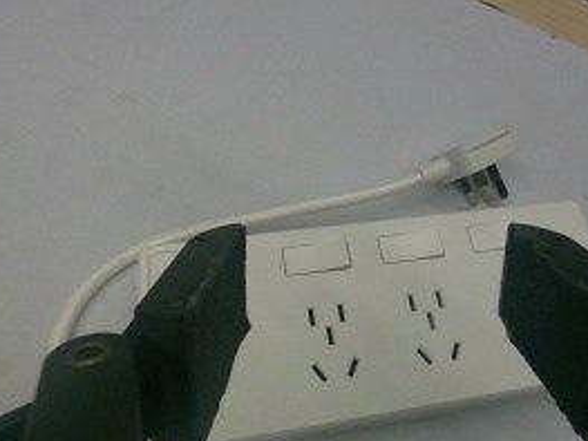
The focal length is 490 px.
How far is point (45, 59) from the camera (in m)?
0.29
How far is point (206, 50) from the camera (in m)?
0.31
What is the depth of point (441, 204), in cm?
26.6
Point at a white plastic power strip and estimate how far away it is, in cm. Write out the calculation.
Pixel: (374, 348)
Endpoints: (384, 223), (411, 414)
Apparent size = sqrt((411 - 384)^2 + (414 - 223)^2) = 193 px
Real size: about 8.4 cm
Distance from the camera = focal length * real size / apparent size = 490 * 8.4 / 193 = 21.3 cm
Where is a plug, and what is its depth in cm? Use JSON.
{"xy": [463, 169], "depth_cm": 24.2}
